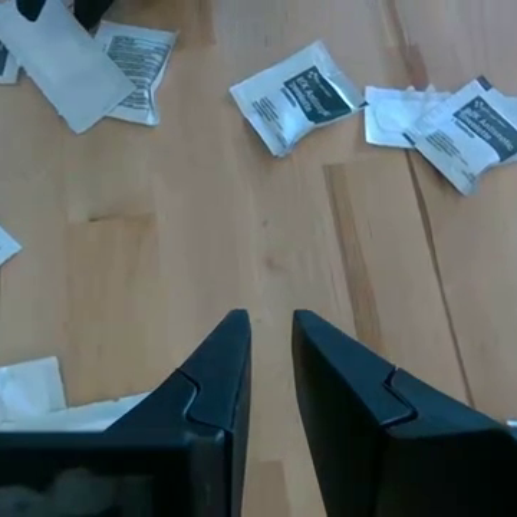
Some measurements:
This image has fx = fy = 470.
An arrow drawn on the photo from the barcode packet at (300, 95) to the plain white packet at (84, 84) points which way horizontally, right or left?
Left
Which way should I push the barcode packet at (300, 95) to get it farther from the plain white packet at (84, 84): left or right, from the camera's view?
Right
